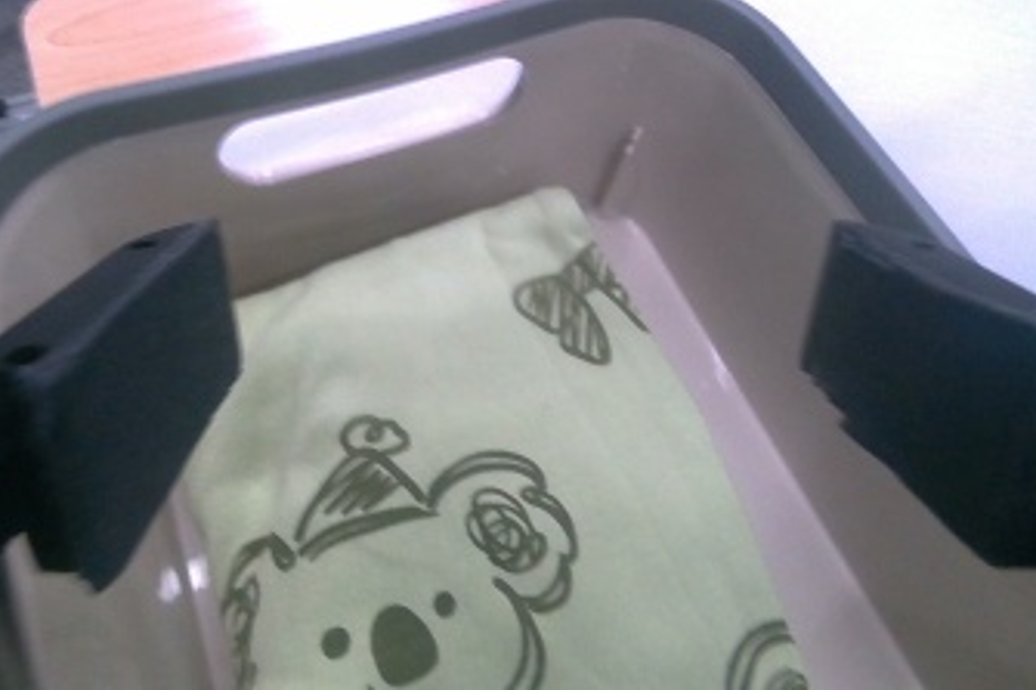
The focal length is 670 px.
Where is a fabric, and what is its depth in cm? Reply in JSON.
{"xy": [468, 515], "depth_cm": 15.6}
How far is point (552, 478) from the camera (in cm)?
16.3
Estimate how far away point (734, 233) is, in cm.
19.7
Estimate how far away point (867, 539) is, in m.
0.183
